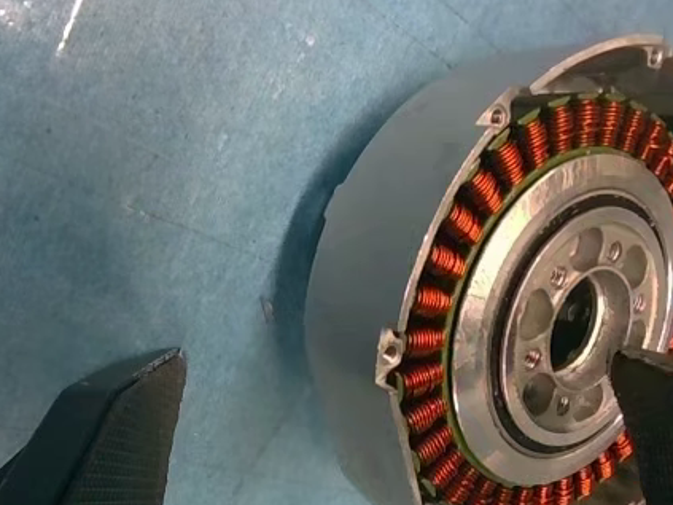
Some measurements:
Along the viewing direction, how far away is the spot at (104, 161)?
9.8cm.
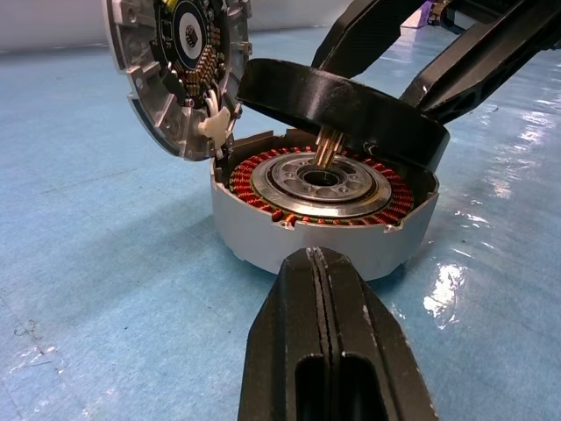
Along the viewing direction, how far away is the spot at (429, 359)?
11.3cm.
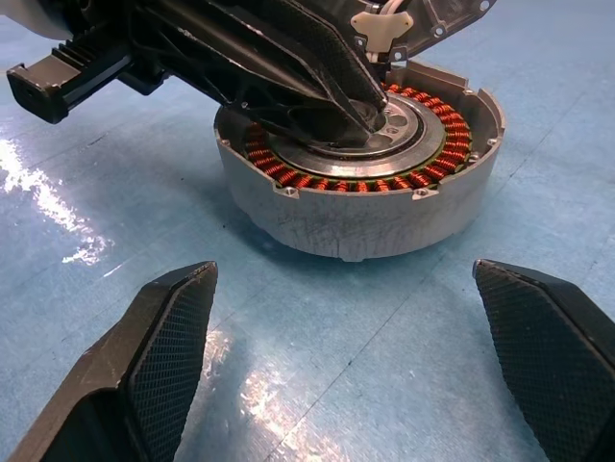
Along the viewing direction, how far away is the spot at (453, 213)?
11.0cm.
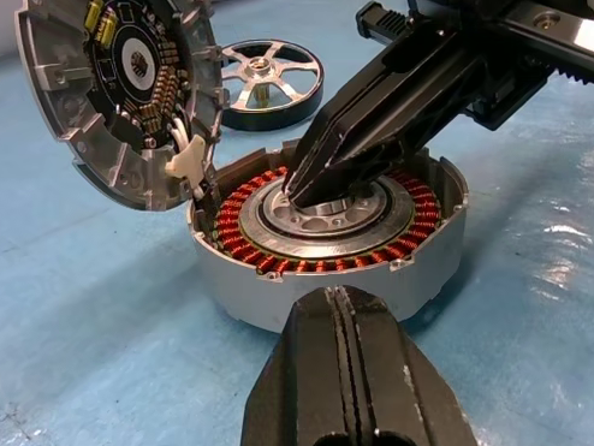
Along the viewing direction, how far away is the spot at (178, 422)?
13.2cm.
